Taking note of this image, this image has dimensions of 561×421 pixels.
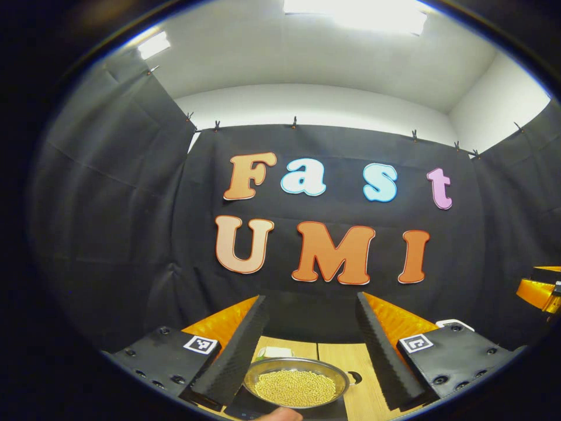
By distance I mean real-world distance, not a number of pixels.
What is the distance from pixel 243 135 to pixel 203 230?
694mm

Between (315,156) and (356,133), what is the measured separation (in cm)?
33.7

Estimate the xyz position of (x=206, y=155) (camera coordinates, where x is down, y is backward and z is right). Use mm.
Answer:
(-383, -1089, -472)

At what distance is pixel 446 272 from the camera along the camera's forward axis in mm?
648

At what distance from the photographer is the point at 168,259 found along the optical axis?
854mm

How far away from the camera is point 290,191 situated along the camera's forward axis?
933mm

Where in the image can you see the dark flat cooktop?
[336,410]

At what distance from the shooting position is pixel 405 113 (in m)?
1.77

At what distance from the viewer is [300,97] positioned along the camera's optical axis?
2.08m

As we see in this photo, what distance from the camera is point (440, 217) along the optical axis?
73.6cm

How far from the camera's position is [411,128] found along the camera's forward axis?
1708mm

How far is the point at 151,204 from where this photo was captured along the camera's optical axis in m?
0.77

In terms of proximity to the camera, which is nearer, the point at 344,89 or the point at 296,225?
the point at 296,225

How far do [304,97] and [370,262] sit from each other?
233.4 centimetres

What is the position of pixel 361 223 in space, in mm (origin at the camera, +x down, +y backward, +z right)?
(65, -817, 367)

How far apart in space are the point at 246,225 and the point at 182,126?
0.86m

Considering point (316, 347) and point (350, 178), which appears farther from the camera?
point (350, 178)

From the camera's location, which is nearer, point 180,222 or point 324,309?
point 324,309
